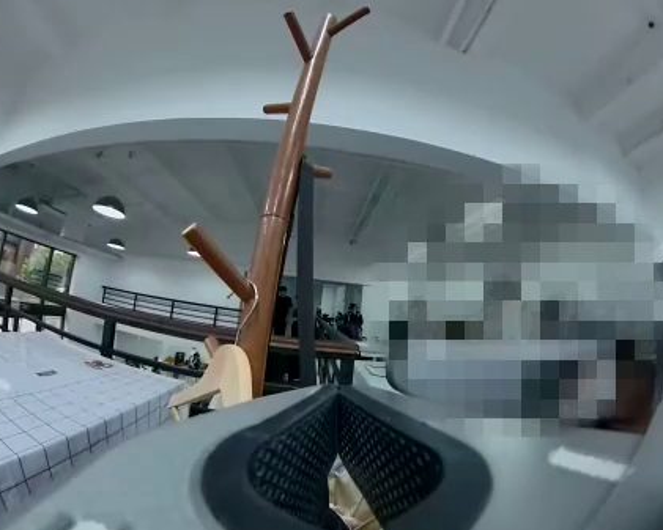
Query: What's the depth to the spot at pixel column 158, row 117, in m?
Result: 1.176 meters from the camera.
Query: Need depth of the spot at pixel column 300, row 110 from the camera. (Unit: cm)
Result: 28.7 centimeters from the camera.
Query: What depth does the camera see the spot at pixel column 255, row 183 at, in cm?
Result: Around 364.0 centimeters.
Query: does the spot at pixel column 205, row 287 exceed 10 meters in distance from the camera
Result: Nope.
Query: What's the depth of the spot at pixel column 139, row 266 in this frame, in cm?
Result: About 524.2 centimeters.
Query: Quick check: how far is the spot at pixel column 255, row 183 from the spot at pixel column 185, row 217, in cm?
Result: I get 224.9 centimeters.
